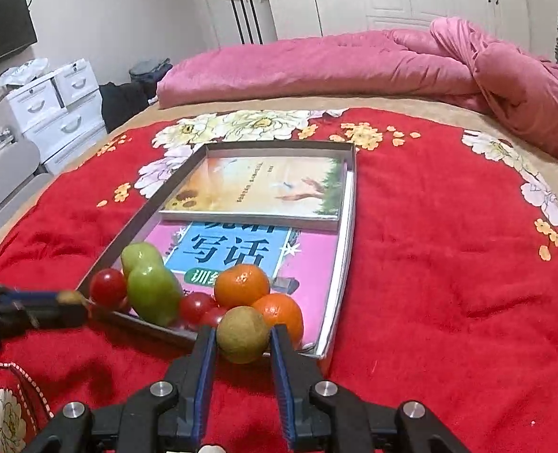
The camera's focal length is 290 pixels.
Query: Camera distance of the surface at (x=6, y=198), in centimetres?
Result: About 82.7cm.
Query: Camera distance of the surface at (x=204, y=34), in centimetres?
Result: About 284.9cm.
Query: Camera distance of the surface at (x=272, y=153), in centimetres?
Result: About 41.1cm.
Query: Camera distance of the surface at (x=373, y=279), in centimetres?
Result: About 22.6cm.
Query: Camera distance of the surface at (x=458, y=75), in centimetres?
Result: About 55.8cm.
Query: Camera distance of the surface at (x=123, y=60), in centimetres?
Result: About 183.4cm.
